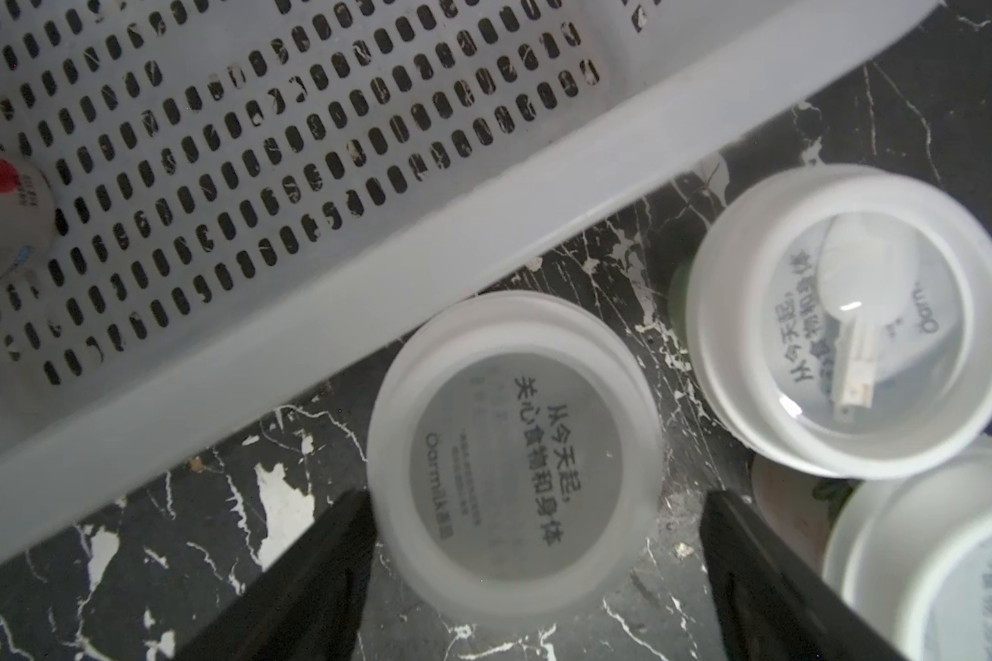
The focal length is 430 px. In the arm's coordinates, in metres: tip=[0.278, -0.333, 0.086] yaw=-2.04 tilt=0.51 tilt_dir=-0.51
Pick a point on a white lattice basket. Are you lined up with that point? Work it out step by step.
White lattice basket: at (339, 99)
Where the gripper would land: (537, 413)
Offset right in the image ≈ -0.076 m
Offset up in the image ≈ 0.115 m
Image right, in the arm's axes = (cos(yaw), sin(yaw)) = (cos(-2.04), sin(-2.04)) = (-0.452, -0.892)
Image up, in the arm's axes = (-sin(yaw), cos(yaw)) = (0.892, -0.452)
Move = offset right × image right + offset up × image up = -0.076 × (-0.452, -0.892) + 0.115 × (0.892, -0.452) = (0.137, 0.016) m
New position = tip + move = (0.278, -0.333) + (0.137, 0.016) = (0.415, -0.317) m
Length of the move = √(0.137² + 0.016²) = 0.138 m
Lined up (within 0.02 m)? 0.138 ≥ 0.02, so no
